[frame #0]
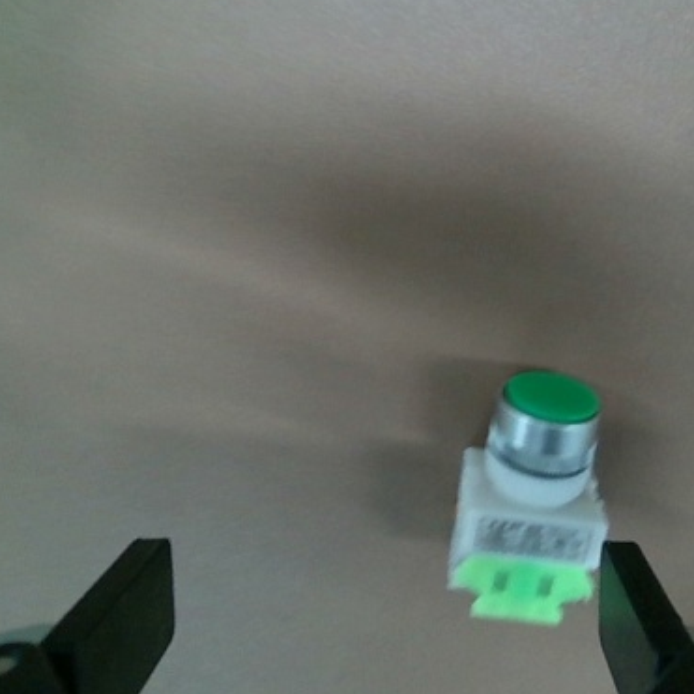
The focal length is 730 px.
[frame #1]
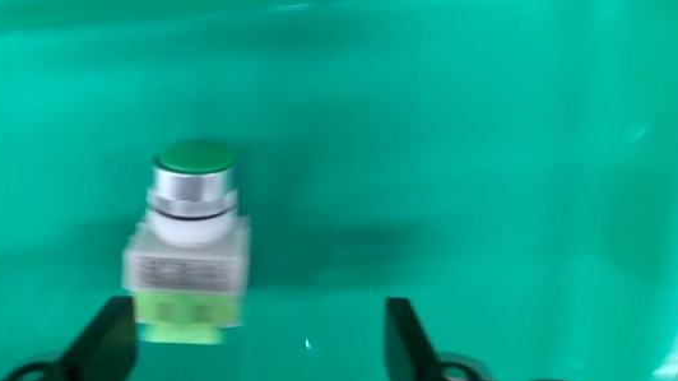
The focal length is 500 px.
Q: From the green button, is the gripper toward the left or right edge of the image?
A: right
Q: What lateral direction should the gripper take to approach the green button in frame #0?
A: right
